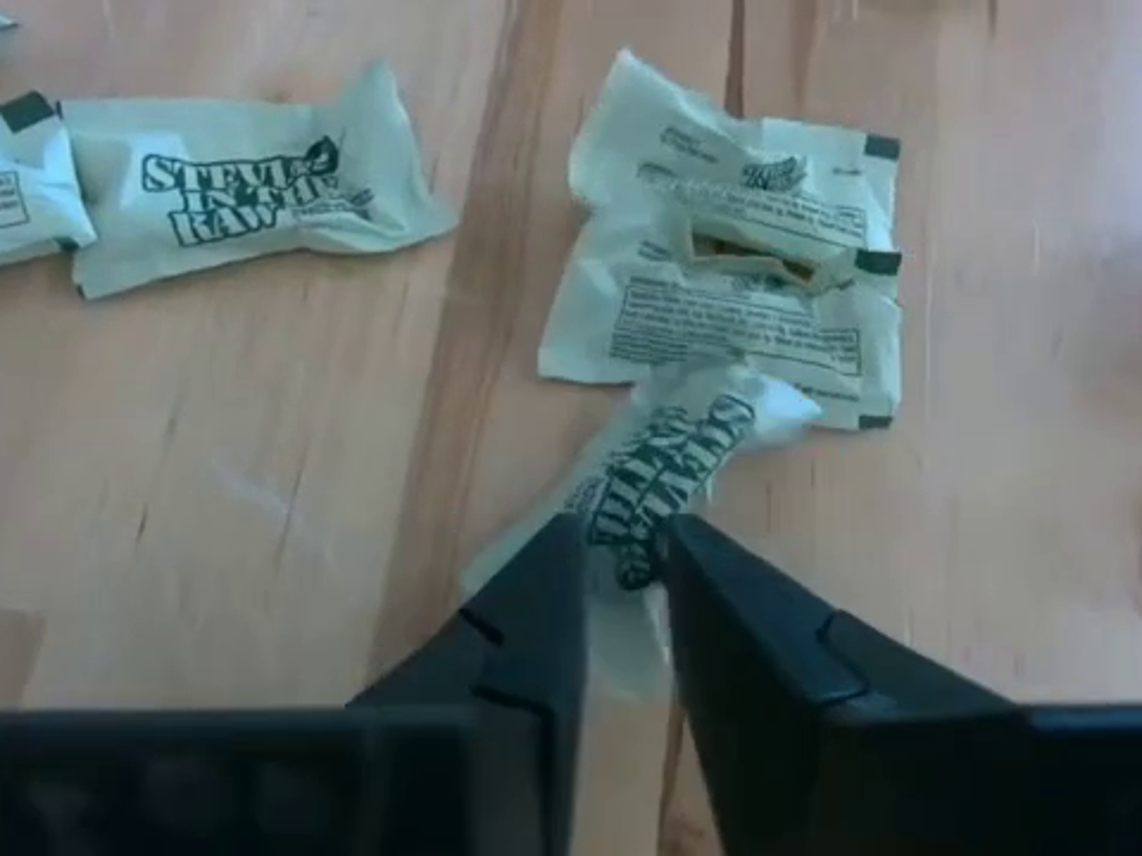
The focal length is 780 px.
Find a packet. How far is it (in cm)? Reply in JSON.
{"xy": [227, 181], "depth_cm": 12.1}
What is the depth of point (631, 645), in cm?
11.0
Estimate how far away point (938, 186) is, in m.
0.145
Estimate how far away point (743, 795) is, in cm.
7.9
